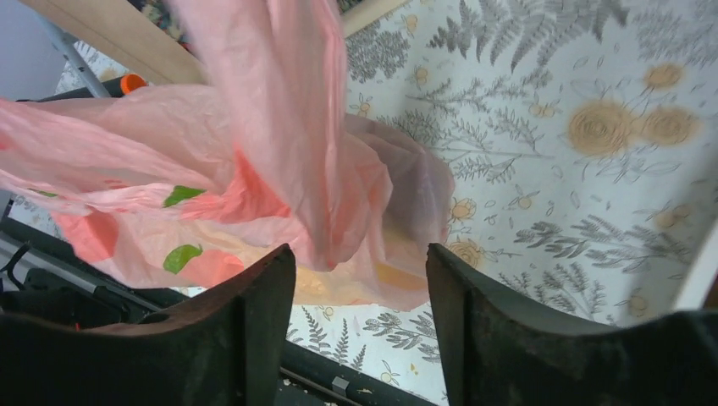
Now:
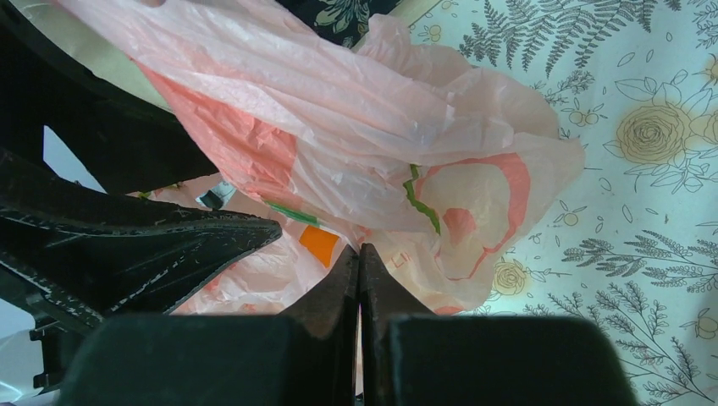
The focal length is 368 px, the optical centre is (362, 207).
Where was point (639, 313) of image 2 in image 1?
[581, 292]
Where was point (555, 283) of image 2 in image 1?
[507, 263]
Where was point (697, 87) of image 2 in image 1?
[637, 92]
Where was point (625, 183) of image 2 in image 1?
[574, 171]
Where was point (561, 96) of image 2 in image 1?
[523, 89]
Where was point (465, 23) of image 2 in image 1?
[440, 17]
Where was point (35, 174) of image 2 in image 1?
moved
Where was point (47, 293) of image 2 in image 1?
moved
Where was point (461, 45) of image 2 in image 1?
[435, 35]
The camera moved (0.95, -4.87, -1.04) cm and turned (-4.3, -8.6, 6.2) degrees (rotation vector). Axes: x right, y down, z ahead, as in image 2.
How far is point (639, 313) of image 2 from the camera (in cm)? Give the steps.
In image 1: (581, 292)
Lens distortion: small
With the camera's turn undone = (581, 292) rotated by (4.3, 8.6, -6.2) degrees = (668, 242)
Disparity in y = 242 - 313 = -71 px
Pixels from centre = 242 - 207 = 35 px
Depth = (focal length × move down - pixels from centre × move ahead) / disparity = (368 × (-4.87) - 35 × (-1.04)) / (-71) = (-1792.16 - (-36.4)) / (-71) = -1755.76 / (-71) = 24.7 cm
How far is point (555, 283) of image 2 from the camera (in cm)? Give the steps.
In image 1: (507, 263)
Lens distortion: small
With the camera's turn undone = (507, 263) rotated by (4.3, 8.6, -6.2) degrees = (578, 218)
Disparity in y = 218 - 283 = -65 px
Pixels from centre = 218 - 207 = 11 px
Depth = (focal length × move down - pixels from centre × move ahead) / disparity = (368 × (-4.87) - 11 × (-1.04)) / (-65) = (-1792.16 - (-11.44)) / (-65) = -1780.72 / (-65) = 27.4 cm
